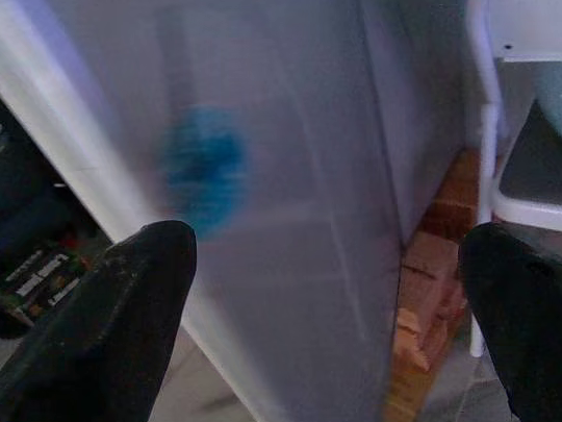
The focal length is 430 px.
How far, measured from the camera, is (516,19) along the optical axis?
43.8cm

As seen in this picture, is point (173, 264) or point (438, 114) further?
point (438, 114)

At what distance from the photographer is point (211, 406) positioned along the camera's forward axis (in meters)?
0.957

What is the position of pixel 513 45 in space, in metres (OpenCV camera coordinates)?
(0.266, -0.189, 0.473)

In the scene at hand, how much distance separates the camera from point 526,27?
442 millimetres

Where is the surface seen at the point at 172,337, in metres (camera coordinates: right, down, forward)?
(-0.023, 0.027, 0.090)

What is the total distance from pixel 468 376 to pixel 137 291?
0.901m

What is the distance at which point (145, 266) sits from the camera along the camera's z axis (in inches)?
2.93

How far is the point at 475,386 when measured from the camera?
79.8cm

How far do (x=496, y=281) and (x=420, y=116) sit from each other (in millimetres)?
768

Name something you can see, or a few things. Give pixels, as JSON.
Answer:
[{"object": "door", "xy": [267, 179]}]

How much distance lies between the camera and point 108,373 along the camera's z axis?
0.063 m

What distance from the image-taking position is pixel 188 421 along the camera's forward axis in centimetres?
94.8

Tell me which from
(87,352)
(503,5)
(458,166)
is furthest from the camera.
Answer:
(458,166)

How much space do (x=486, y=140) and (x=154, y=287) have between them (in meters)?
0.656

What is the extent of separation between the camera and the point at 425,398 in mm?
813

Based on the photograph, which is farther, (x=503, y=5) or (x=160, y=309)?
(x=503, y=5)

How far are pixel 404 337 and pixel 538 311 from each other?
0.806m
